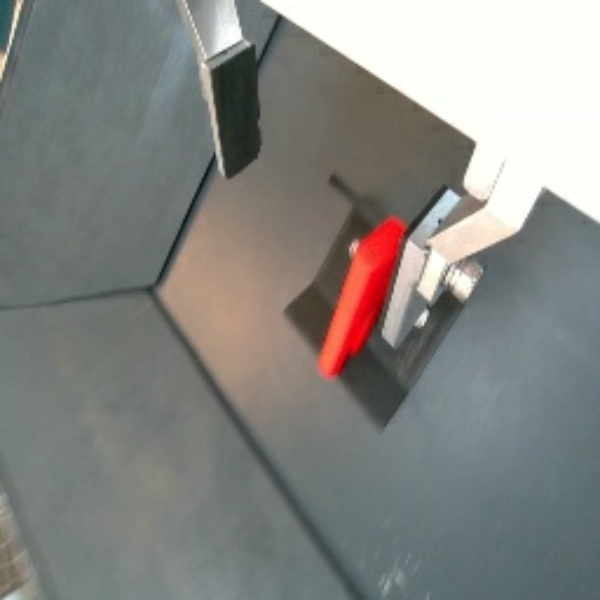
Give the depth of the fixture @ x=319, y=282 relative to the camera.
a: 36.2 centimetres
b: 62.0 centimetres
a
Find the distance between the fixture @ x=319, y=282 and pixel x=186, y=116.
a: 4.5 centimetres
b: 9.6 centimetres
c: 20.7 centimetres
c
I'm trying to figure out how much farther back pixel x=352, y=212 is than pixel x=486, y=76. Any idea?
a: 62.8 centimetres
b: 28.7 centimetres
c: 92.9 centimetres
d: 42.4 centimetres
b
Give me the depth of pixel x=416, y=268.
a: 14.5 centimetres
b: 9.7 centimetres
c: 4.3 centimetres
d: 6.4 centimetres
b
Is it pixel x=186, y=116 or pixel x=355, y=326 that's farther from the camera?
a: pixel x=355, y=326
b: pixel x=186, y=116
b
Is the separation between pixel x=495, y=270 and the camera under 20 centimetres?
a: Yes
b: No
b
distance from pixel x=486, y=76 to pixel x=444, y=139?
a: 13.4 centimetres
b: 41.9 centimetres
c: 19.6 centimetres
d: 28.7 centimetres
d
